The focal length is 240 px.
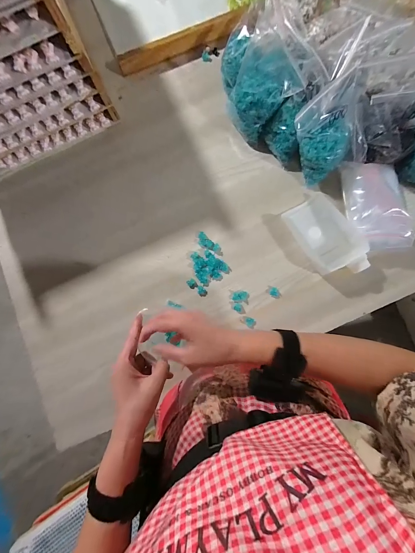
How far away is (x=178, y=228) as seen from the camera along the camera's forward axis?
0.613m

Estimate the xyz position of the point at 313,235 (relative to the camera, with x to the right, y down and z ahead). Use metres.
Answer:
(0.242, -0.094, 0.552)

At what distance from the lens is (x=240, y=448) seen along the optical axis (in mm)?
224

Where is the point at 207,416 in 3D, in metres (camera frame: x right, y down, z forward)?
(0.000, 0.190, 0.326)

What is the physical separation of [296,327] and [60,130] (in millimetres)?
750

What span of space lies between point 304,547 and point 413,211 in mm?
653

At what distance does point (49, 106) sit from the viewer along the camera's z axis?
548 millimetres

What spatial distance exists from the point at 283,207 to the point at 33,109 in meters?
0.619

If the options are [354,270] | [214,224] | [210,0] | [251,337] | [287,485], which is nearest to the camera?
[287,485]

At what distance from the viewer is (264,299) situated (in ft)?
1.813

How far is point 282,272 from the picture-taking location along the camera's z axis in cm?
55.3

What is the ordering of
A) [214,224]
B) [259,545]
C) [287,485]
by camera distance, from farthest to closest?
[214,224] → [287,485] → [259,545]

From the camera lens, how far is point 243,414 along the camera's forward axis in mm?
314

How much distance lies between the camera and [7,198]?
2.044 feet

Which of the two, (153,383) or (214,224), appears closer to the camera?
(153,383)

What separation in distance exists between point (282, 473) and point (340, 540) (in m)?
0.047

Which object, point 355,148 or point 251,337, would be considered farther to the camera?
point 355,148

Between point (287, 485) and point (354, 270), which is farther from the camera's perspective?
point (354, 270)

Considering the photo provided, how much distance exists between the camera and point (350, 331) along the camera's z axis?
1.270 meters

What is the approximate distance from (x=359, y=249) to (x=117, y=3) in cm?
96.2

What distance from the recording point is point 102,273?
61.4 centimetres

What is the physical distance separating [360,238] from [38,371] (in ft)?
2.525

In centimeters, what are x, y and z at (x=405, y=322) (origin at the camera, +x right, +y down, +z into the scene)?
(101.3, 23.6, 123.2)
